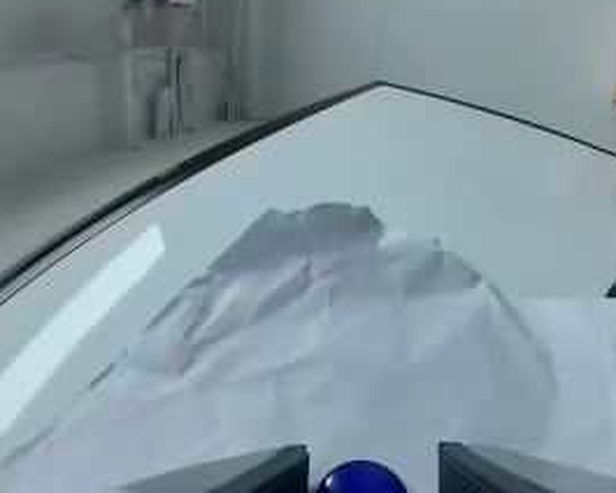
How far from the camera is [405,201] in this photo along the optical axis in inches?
10.72

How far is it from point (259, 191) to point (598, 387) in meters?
0.25

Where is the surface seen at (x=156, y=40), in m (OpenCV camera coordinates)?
(-0.839, -1.105, 1.744)

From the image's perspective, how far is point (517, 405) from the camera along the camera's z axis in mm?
118

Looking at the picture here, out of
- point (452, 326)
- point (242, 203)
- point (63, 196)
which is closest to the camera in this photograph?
point (452, 326)

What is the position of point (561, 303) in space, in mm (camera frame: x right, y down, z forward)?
(138, 30, 160)

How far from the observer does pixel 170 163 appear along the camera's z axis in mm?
1683

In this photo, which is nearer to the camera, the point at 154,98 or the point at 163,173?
the point at 163,173

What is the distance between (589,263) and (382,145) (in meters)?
0.25

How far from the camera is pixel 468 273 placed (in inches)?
7.02

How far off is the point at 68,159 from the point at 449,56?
2123 mm

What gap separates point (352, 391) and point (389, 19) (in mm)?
2350

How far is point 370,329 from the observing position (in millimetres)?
151

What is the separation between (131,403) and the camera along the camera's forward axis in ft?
0.40

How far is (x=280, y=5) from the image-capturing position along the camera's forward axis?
2151 mm

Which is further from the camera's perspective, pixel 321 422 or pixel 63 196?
pixel 63 196

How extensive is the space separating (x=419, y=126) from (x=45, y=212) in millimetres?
1392

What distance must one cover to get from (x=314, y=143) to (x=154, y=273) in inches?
9.36

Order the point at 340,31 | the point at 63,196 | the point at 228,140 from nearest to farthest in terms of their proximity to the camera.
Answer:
the point at 228,140 → the point at 63,196 → the point at 340,31

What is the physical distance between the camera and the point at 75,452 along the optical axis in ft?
0.34

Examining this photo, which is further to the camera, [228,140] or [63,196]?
[63,196]

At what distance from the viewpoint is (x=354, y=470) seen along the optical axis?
97 millimetres

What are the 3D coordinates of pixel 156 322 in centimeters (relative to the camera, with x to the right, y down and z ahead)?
(-6.9, 3.3, 15.6)
